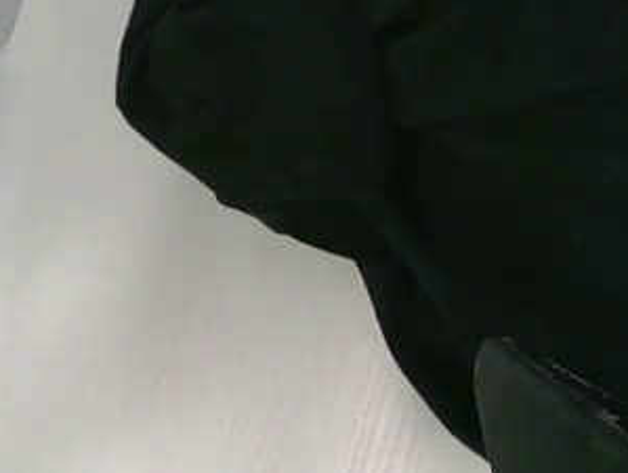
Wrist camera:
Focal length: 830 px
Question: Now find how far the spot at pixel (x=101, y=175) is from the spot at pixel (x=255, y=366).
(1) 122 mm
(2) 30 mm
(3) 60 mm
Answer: 1

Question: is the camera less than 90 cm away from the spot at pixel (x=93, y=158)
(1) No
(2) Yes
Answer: 2

